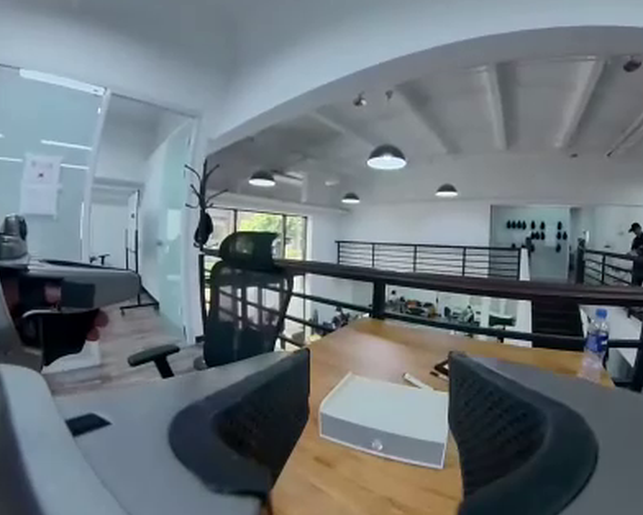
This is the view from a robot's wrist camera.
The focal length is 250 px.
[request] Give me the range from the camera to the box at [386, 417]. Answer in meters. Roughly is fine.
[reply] about 0.42m
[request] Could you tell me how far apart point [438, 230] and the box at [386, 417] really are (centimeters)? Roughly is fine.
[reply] about 594cm
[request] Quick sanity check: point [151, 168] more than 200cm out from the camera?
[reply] yes
